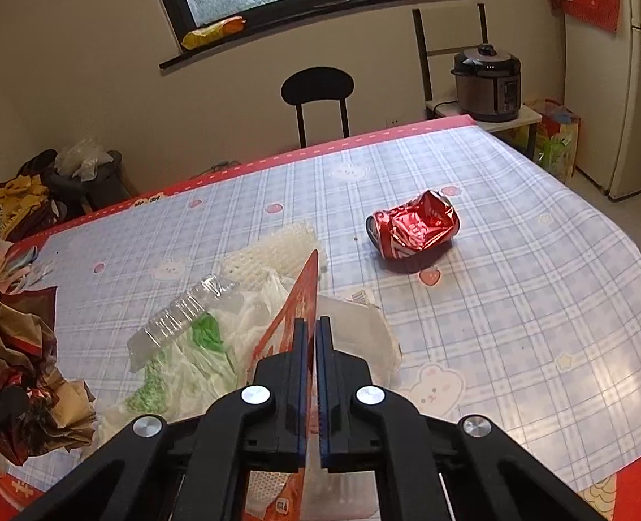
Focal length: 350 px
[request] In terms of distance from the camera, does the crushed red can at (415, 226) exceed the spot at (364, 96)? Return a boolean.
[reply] false
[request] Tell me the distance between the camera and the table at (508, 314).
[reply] The range from the camera to the table at (508, 314) is 0.313m.
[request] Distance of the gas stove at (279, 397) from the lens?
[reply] I don't see the gas stove anywhere in the frame.
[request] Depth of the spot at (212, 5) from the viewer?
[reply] The spot at (212, 5) appears at a camera distance of 1.075m.
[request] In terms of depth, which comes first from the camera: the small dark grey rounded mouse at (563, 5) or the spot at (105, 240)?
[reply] I can't see the small dark grey rounded mouse here.
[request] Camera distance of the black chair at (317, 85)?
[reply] The black chair at (317, 85) appears at a camera distance of 0.995m.
